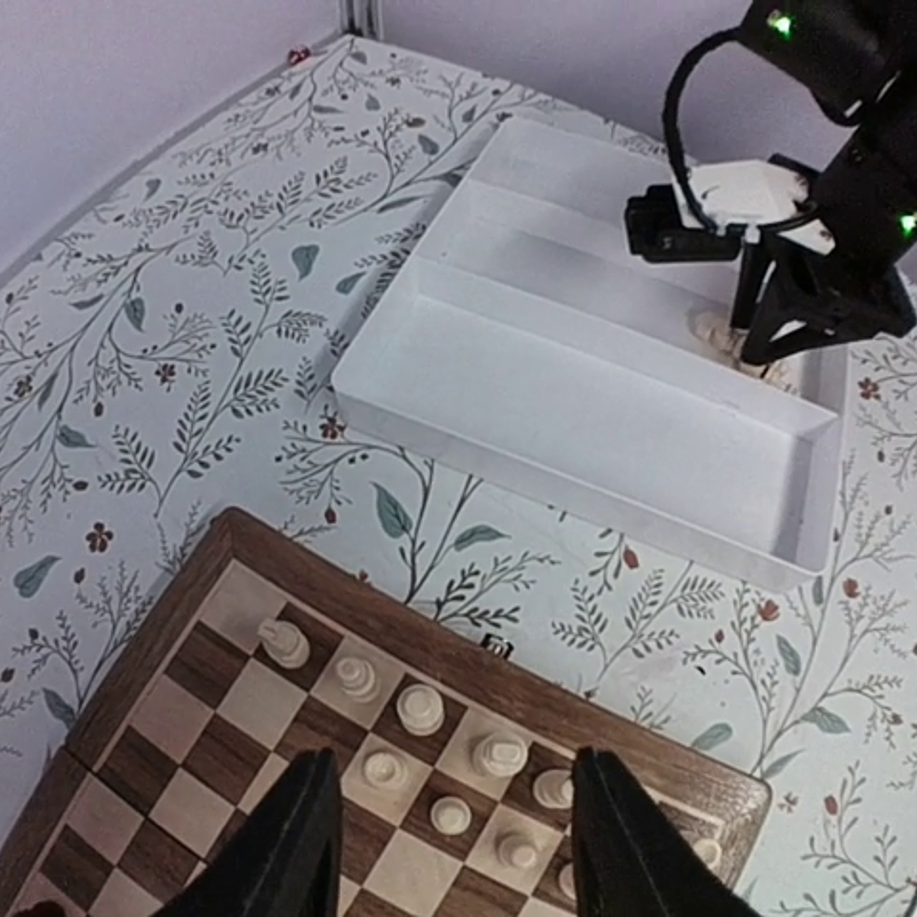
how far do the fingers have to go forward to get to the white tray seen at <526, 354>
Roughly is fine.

296 mm

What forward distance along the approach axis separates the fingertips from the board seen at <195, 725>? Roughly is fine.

111 mm

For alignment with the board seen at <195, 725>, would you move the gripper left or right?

left

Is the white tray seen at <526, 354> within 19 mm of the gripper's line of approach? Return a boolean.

false

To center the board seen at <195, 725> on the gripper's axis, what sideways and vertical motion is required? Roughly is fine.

left 112 mm, down 127 mm

